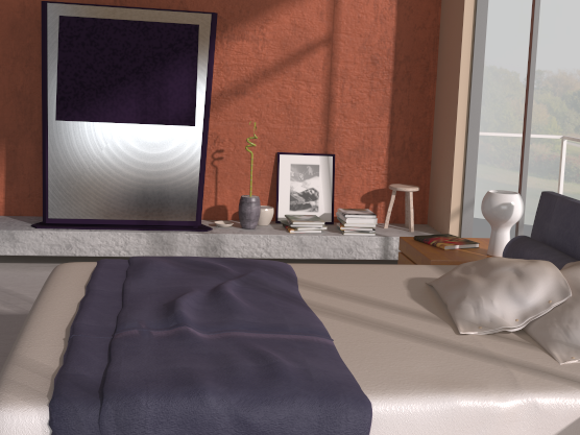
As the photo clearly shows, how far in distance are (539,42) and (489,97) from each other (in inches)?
77.0

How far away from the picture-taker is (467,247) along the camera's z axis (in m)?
5.04

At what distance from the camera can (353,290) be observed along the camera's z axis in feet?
13.1

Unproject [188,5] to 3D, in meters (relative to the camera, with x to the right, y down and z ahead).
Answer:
(-0.77, -1.60, 6.99)

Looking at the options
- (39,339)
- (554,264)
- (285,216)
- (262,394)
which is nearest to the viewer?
(262,394)

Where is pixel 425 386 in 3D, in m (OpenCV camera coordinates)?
(0.41, 0.51, 2.82)

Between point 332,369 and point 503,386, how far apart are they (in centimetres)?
53

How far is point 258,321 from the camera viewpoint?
3.35 metres

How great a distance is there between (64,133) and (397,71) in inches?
102

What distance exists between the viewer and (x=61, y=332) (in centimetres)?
324

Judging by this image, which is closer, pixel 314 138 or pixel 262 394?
pixel 262 394

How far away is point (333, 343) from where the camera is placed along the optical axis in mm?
3212

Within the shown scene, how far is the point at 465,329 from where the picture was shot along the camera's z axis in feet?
11.2

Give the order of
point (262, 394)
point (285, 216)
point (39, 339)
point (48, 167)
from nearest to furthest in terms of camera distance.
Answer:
point (262, 394), point (39, 339), point (48, 167), point (285, 216)

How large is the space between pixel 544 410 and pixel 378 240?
4127mm

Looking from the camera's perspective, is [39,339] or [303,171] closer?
[39,339]

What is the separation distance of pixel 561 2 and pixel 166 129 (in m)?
18.5

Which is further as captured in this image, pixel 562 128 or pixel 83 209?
pixel 562 128

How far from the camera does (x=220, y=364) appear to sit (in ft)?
9.38

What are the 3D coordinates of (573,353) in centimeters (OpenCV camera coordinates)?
(97, 46, 314)

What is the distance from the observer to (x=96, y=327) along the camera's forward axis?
128 inches

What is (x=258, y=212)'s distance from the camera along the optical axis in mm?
6937

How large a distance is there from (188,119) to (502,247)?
277cm
